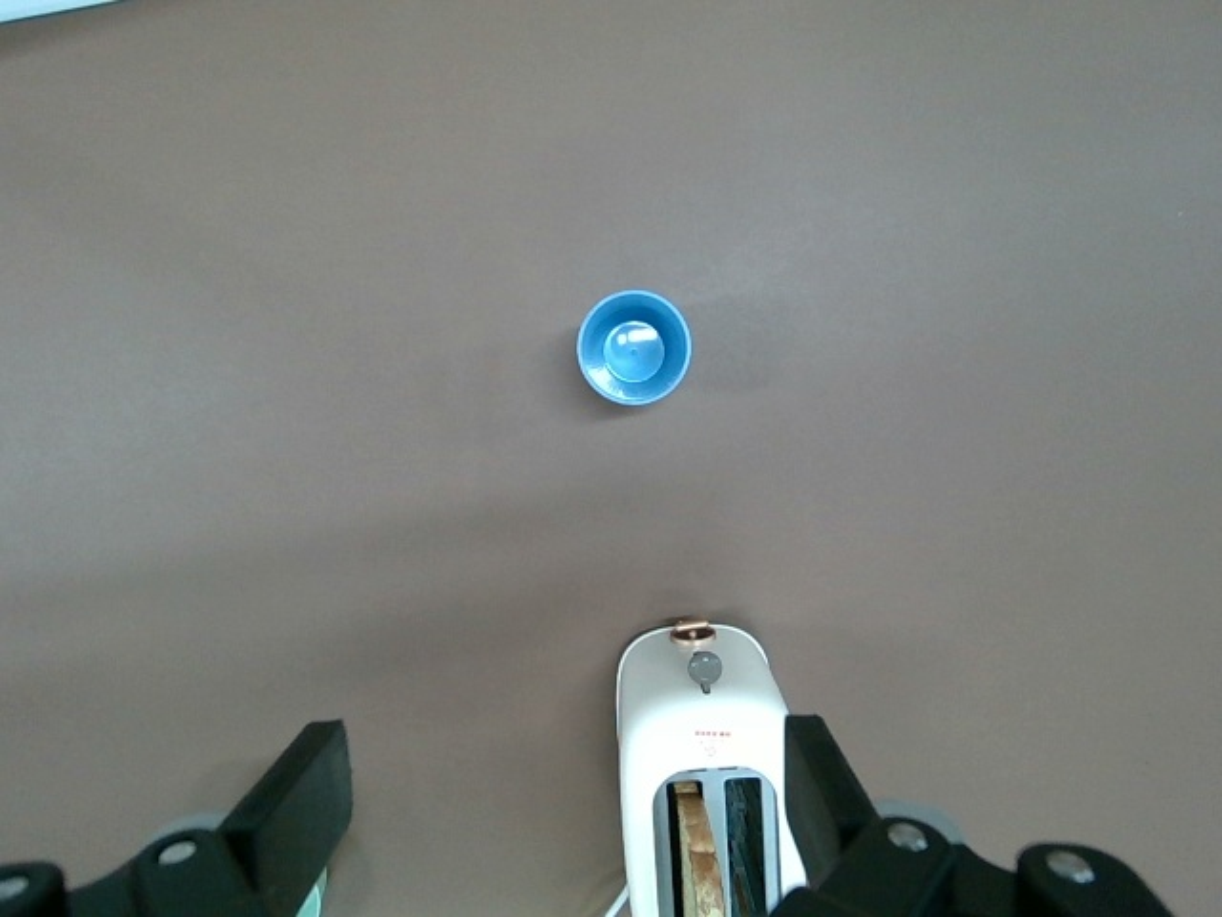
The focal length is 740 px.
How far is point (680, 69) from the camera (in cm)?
60.8
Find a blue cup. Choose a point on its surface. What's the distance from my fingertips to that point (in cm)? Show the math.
Where the fingertips would meet: at (567, 730), depth ≈ 16.4 cm
Blue cup: at (634, 339), depth ≈ 60.5 cm
Ahead = object depth − fingertip depth = 60.5 − 16.4 = 44.1 cm
Right of the fingertips ≈ 2.6 cm
Down from the fingertips ≈ -16.0 cm
Distance = √(ahead² + right² + down²) = √(44.1² + 2.6² + (-16.0)²) = 47.0 cm
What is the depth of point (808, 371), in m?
0.637
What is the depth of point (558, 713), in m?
0.686
